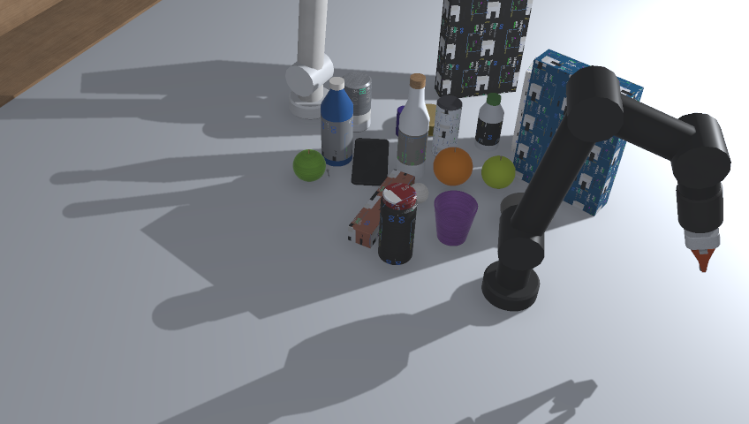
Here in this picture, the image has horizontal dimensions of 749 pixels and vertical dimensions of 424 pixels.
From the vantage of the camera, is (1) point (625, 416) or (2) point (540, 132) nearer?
(1) point (625, 416)

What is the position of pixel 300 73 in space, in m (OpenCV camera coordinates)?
(-0.161, -0.302, 1.630)

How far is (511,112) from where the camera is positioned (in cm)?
174.8

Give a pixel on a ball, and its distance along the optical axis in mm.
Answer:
[420, 192], 1471 mm

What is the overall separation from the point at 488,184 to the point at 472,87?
0.348 metres

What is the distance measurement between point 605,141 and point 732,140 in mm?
498

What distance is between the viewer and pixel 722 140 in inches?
40.79

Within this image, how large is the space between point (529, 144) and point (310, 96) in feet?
1.655

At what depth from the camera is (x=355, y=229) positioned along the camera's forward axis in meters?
1.387

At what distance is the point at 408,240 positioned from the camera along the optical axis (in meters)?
1.331

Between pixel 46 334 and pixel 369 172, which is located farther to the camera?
pixel 369 172

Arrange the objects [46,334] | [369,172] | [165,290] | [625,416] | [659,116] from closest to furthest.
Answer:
[659,116] → [625,416] → [46,334] → [165,290] → [369,172]

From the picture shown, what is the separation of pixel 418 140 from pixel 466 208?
174 millimetres

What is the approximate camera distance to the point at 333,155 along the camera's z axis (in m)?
1.558

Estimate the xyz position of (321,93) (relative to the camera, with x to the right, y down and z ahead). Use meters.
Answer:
(-0.121, -0.269, 1.690)

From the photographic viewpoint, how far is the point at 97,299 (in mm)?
1288

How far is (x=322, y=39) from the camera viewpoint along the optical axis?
5.229 ft

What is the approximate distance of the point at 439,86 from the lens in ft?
5.814
